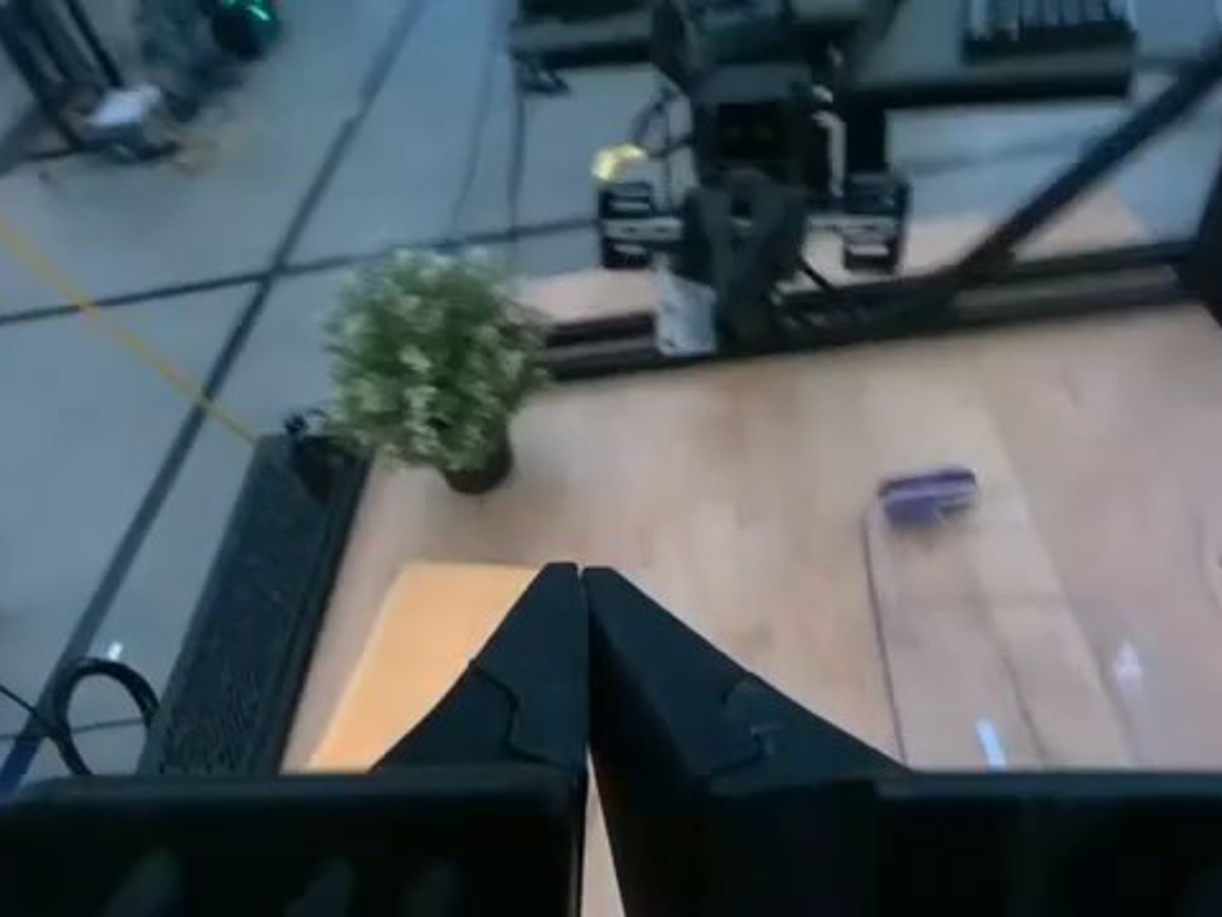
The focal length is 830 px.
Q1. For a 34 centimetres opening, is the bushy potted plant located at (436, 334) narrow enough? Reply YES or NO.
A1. YES

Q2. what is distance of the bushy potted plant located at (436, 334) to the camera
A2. 22.7 inches

